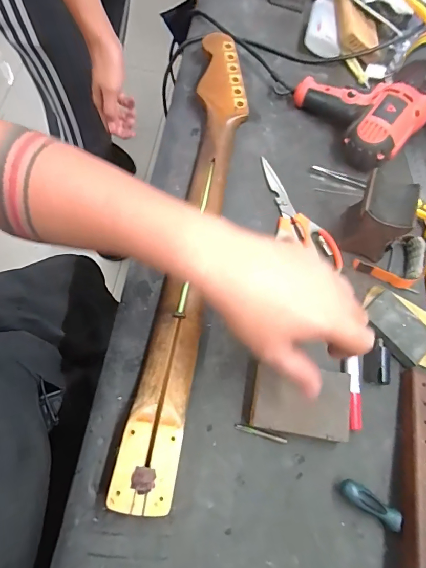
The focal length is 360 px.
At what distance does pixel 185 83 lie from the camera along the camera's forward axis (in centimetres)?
56.9

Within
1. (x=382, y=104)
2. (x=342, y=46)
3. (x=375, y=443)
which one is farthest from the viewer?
(x=342, y=46)

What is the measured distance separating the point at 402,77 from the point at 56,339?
66.4 cm

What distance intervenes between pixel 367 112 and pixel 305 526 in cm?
50.9

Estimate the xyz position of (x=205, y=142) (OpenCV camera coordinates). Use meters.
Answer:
(-0.009, -0.196, 0.508)

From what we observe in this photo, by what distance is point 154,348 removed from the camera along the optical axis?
38.8cm

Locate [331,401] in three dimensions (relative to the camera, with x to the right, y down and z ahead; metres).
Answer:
(0.127, 0.126, 0.375)

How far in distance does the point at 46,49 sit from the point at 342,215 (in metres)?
0.642

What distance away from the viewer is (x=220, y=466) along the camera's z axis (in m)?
0.364

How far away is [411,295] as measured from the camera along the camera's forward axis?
0.451 meters

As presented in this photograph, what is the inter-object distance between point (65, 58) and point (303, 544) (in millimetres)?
867

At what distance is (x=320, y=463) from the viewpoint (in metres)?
0.369

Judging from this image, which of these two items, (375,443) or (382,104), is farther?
(382,104)

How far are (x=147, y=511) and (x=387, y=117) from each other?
551mm

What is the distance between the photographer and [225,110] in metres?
0.513

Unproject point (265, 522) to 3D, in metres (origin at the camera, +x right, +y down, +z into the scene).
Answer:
(0.054, 0.236, 0.351)

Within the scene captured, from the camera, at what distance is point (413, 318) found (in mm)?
418

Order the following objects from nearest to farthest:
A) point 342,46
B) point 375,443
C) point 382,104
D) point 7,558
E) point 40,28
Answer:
1. point 7,558
2. point 375,443
3. point 382,104
4. point 342,46
5. point 40,28

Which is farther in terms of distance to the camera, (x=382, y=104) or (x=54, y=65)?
(x=54, y=65)

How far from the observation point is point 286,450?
1.223 ft

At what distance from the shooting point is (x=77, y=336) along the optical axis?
63.1 centimetres

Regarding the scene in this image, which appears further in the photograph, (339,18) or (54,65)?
(54,65)

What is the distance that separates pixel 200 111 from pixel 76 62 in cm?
34.2
